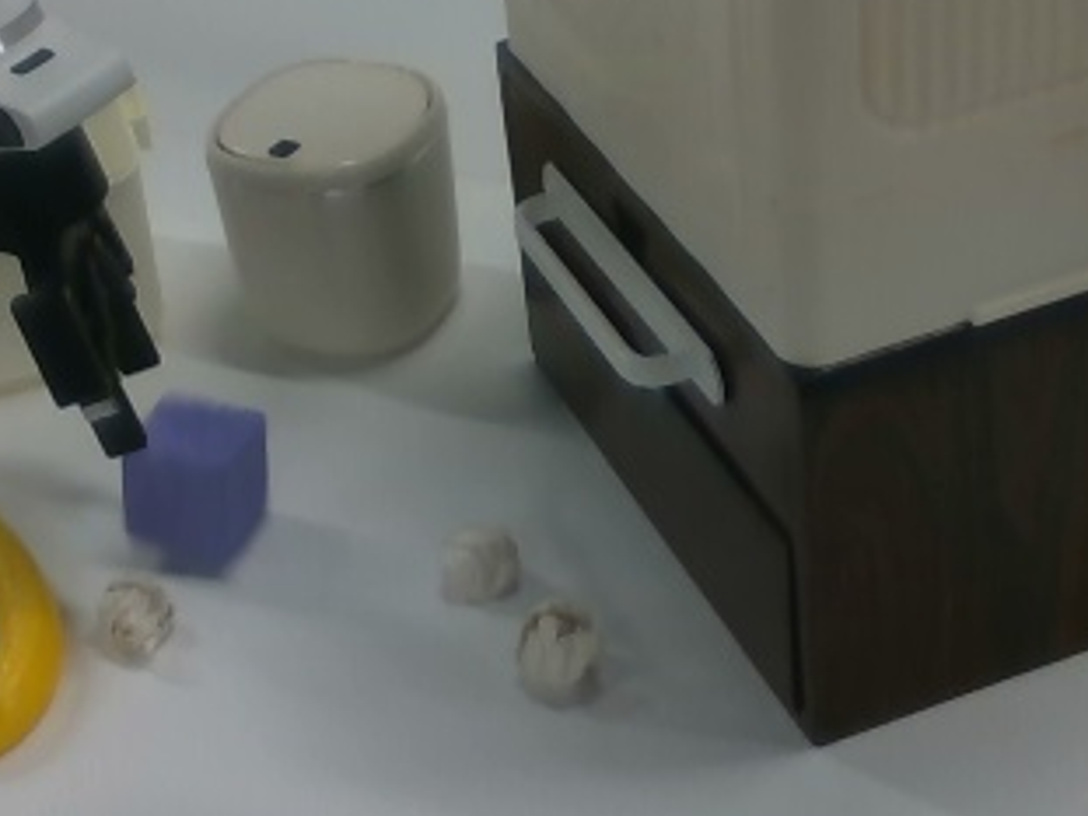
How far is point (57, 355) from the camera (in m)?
1.00
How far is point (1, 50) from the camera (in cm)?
97.0
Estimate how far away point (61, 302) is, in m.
0.99
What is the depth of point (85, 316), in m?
1.04
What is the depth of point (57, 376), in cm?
100.4
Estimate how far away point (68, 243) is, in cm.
103.2
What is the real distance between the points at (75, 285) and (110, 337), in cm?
3.1
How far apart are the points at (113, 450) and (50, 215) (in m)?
0.12
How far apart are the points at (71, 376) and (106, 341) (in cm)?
2.4
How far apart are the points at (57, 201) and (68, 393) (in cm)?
9.1
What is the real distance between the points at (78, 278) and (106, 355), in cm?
4.0
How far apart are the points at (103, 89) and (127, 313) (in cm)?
18.6
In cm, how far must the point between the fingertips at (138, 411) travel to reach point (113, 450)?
5.5
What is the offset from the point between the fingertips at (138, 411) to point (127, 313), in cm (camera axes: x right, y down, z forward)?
-0.8, -5.0, 2.1
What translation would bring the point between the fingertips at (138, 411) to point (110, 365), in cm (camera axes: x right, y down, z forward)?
-0.5, -2.6, -6.6
